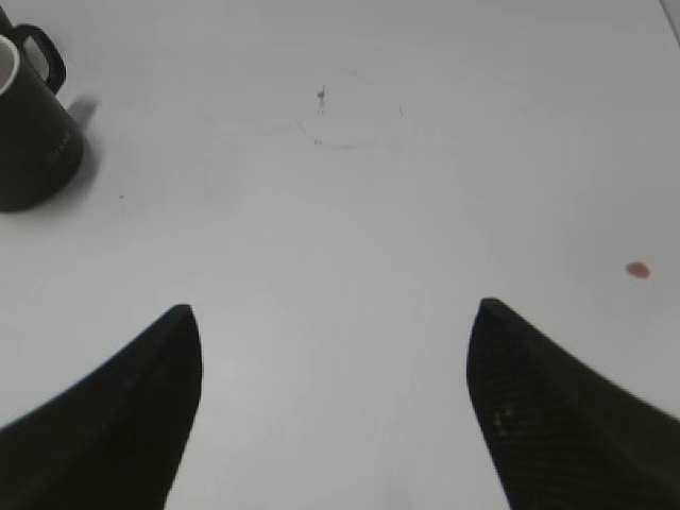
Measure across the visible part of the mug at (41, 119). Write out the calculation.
Real span ≈ 12.6 cm
Edge pixels: (41, 31), (41, 201)
Span in the image = 201 - 31 = 170 px
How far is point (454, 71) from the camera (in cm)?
44.8
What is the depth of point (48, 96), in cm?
35.7
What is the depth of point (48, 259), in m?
0.360
